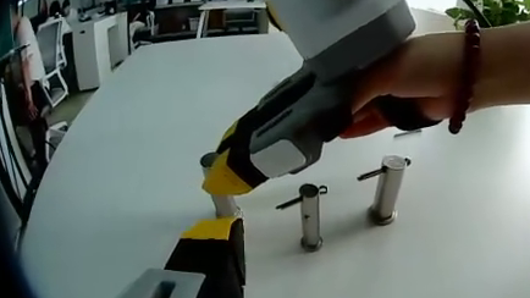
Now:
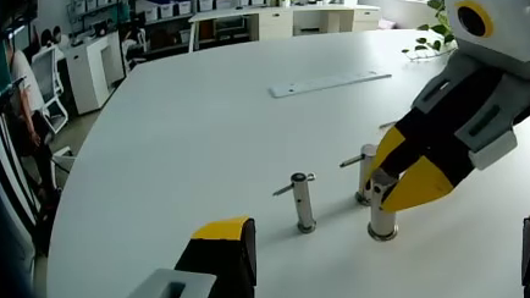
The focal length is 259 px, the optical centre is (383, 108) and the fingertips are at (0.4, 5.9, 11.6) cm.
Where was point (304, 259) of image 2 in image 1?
[308, 275]
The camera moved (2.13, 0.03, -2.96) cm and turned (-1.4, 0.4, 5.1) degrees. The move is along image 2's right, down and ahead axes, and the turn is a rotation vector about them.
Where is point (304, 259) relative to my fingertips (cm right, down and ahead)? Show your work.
Match in image 1: (308, 275)
Lens distortion: too large to triangulate
Estimated depth ≈ 18.6 cm
Right of the camera ≈ -6.7 cm
Down from the camera ≈ 12.9 cm
Offset = (right, down, depth) − fingertips = (-6.7, 12.9, 18.6) − (0.4, 5.9, 11.6) = (-7.1, 7.0, 7.0) cm
Between the fingers? no
